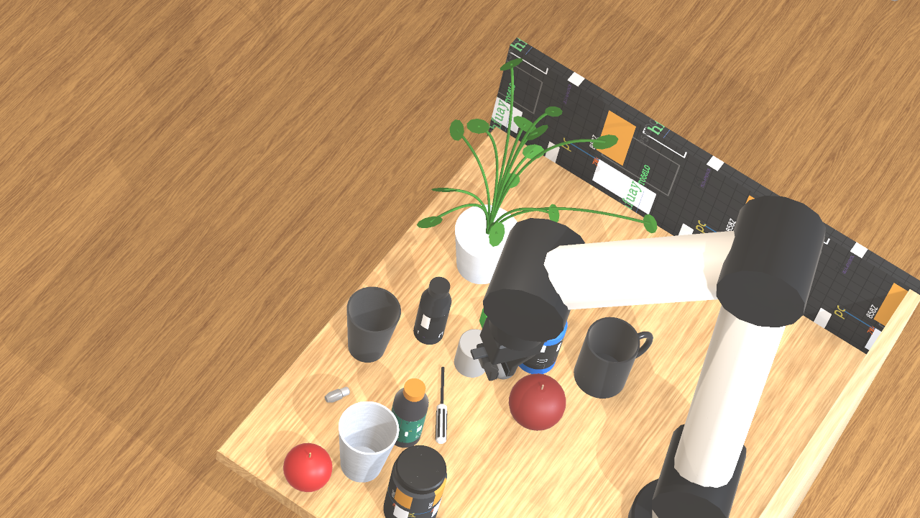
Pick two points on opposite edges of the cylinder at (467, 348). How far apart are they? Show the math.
Actual span ≈ 7.0 cm
Edges: (466, 331), (470, 377)
Apparent span = √((470 − 466)² + (377 − 331)²) = 46 px
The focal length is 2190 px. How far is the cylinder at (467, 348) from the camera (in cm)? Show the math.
Depth = focal length × actual span ÷ apparent span = 2190 × 7.0 ÷ 46 = 333.3 cm
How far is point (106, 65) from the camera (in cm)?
416.3
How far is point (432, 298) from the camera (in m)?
3.120
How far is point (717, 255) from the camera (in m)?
2.538
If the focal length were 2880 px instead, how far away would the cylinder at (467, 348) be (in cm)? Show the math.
Depth = focal length × actual span ÷ apparent span = 2880 × 7.0 ÷ 46 = 438.3 cm
